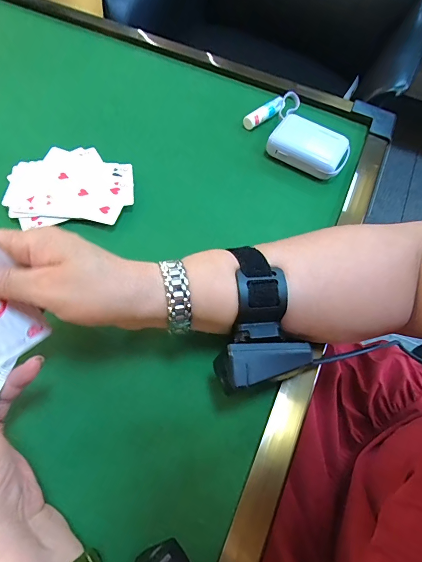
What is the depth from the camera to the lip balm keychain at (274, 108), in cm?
43.9
